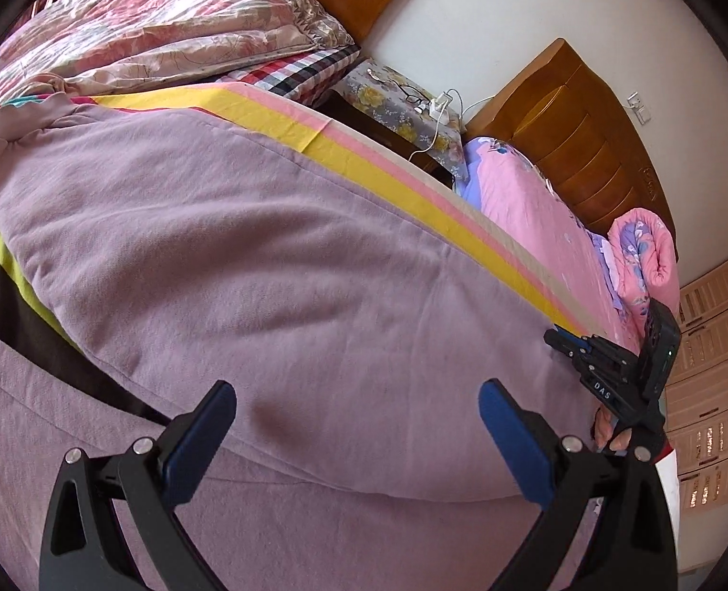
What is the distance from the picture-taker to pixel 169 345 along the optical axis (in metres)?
0.12

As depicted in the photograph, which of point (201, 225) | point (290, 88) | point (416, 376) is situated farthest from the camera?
point (290, 88)

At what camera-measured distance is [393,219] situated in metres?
0.24

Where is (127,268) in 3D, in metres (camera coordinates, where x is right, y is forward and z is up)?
(-0.128, 0.121, 0.015)

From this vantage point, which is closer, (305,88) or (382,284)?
(382,284)

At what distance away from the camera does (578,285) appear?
783mm

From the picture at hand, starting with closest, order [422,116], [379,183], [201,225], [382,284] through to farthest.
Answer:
1. [201,225]
2. [382,284]
3. [379,183]
4. [422,116]

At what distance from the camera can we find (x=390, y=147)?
3.180 feet

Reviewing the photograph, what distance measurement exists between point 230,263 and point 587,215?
1.65 meters

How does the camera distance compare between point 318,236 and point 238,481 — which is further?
point 318,236

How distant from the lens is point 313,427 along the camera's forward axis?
14.0 centimetres

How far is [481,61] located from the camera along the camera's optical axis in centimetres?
88.8

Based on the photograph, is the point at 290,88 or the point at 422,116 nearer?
the point at 290,88

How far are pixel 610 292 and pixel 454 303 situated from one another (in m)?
1.32

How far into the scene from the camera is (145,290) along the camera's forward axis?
0.13 metres

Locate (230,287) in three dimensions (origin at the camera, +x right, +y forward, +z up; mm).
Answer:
(-77, 158, 5)

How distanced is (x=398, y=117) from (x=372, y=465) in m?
1.01

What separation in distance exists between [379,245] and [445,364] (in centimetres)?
10.3

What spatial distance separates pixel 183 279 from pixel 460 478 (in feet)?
0.72

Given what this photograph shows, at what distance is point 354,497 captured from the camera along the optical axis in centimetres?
14.4

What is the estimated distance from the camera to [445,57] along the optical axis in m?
0.92

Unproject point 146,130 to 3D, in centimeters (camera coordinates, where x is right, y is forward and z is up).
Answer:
(-17.9, 16.6, 13.9)

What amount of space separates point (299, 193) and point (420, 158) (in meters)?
0.92
